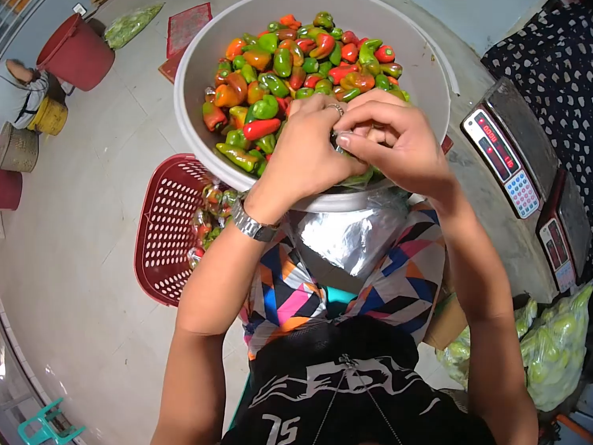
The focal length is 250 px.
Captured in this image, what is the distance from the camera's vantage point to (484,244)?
0.738 ft

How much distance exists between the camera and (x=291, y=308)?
46.4 centimetres

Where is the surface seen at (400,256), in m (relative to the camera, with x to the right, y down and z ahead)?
(0.228, 0.075, 0.497)

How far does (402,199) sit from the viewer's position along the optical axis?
0.525m

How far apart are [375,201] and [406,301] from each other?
0.227 m

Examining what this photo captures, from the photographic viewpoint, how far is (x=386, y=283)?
0.493 metres

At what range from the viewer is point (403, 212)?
526 mm

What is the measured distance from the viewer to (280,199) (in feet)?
0.827

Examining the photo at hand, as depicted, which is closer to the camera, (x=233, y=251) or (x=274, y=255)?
(x=233, y=251)

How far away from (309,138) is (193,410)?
0.312 m

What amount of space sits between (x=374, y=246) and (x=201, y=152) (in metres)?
0.415

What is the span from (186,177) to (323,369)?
703mm

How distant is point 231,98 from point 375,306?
0.518 metres

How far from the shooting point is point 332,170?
255mm

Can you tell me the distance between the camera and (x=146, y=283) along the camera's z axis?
2.007ft

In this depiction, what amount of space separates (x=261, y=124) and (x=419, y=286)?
446 millimetres

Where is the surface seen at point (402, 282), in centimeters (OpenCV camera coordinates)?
(22.1, 12.3, 46.6)

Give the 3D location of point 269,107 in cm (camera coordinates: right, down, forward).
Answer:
(-4.8, -21.1, 41.3)

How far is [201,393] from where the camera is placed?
194 mm
